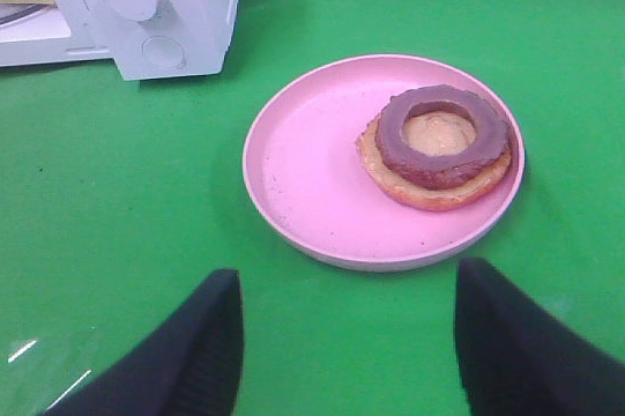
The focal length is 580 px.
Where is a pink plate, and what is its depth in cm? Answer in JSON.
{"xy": [310, 186], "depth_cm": 45.4}
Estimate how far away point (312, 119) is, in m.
0.495
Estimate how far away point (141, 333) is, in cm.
39.6
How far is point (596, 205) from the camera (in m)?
0.433
